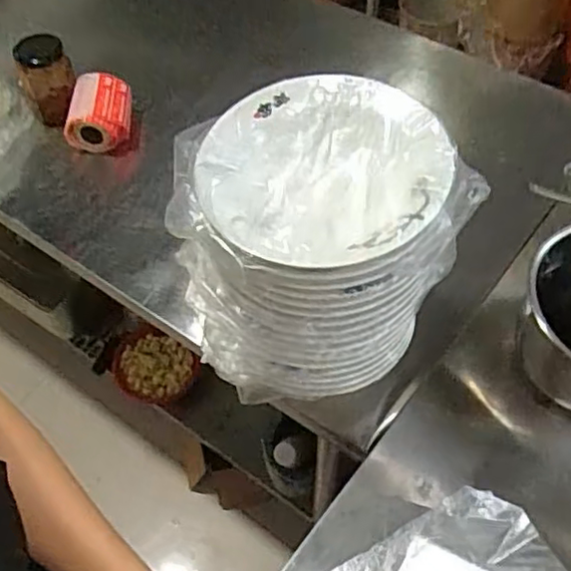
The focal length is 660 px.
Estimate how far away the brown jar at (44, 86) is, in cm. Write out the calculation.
Edges: (32, 34), (63, 126)
Physical span ≈ 13.1 cm
Span in pixels = sqrt((63 - 32)^2 + (126 - 34)^2) = 97 px
Distance from the camera = focal length * physical span / span in pixels = 660 * 13.1 / 97 = 89.1 cm
